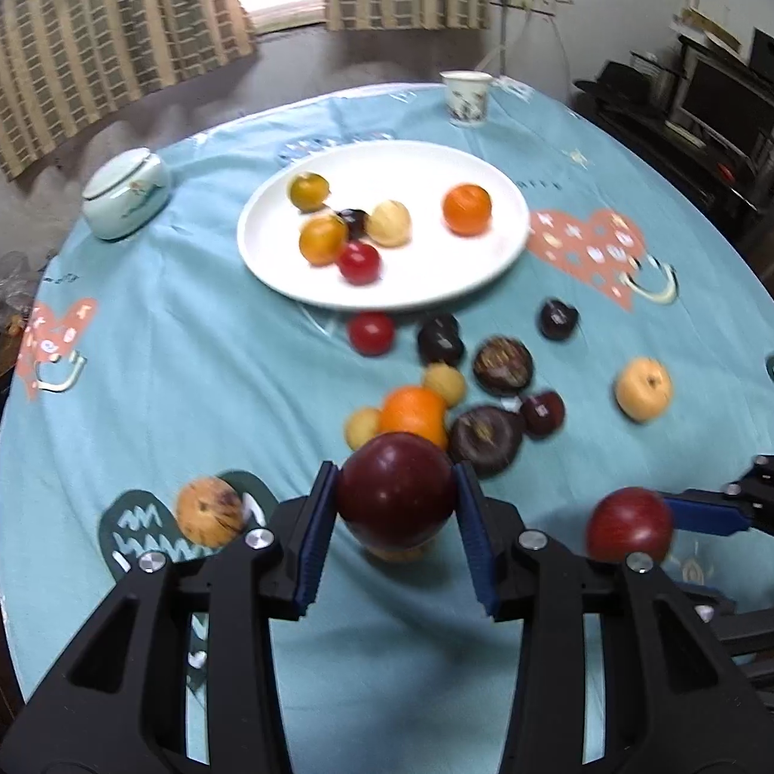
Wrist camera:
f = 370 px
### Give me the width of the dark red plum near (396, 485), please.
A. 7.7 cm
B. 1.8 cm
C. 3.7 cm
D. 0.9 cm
C

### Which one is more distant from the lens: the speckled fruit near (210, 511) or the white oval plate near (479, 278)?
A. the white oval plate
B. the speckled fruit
A

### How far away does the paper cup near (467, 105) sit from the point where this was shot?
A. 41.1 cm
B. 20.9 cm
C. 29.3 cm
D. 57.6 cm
A

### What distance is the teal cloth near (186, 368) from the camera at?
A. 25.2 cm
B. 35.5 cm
A

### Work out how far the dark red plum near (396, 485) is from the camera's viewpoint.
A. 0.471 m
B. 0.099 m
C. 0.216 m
B

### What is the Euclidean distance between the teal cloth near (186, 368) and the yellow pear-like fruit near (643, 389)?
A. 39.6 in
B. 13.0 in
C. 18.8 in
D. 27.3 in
B

